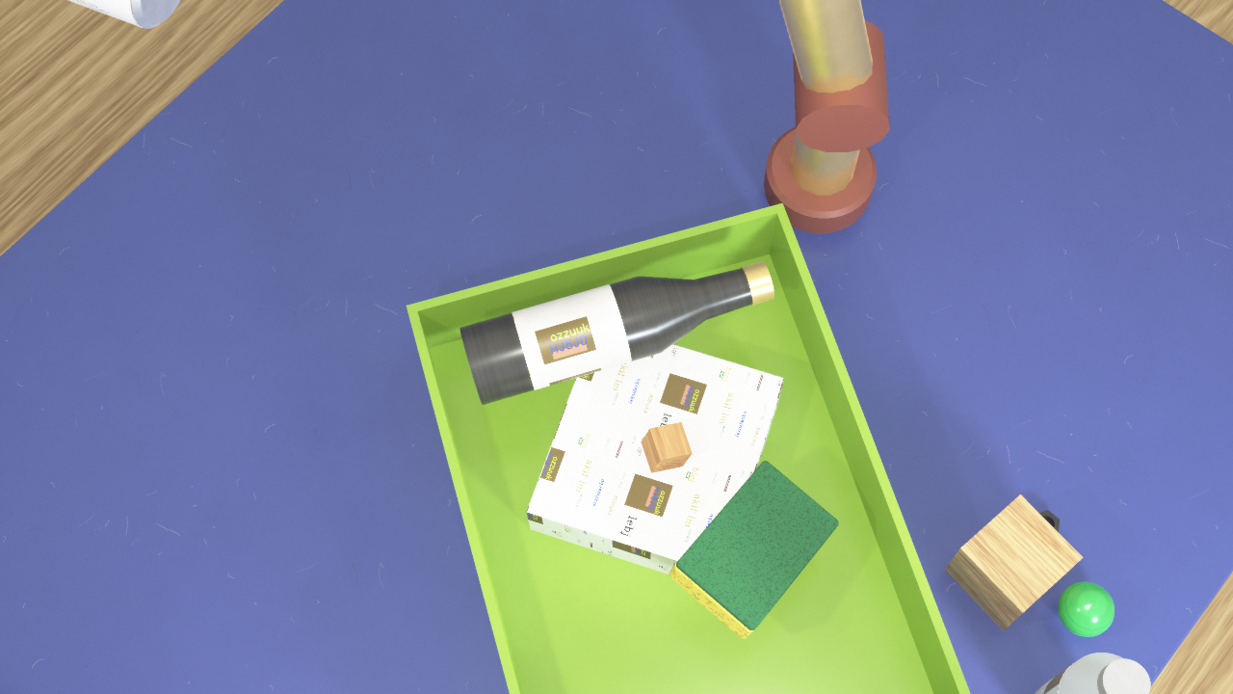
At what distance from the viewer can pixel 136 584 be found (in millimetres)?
1142

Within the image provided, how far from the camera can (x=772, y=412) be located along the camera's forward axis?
113.4 cm

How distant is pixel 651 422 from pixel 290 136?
0.415 meters

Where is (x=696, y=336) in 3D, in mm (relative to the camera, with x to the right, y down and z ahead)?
(64, -8, 1211)

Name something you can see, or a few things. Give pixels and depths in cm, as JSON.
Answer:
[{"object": "bottle", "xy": [601, 328], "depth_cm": 110.0}, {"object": "box", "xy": [612, 467], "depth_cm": 111.9}]

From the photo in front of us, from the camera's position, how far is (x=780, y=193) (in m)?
1.224

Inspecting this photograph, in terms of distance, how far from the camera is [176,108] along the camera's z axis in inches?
51.26

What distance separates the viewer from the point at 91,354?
3.986 ft

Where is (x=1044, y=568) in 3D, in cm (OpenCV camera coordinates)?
(30.4, 15.7, 107.6)

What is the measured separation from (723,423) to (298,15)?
0.542 meters

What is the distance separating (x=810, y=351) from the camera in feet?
3.898

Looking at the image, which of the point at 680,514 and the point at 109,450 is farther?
the point at 109,450

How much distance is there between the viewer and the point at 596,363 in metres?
1.111

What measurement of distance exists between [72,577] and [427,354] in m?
0.318

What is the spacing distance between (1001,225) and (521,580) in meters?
0.489

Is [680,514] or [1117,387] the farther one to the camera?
[1117,387]

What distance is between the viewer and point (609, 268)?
1174 mm
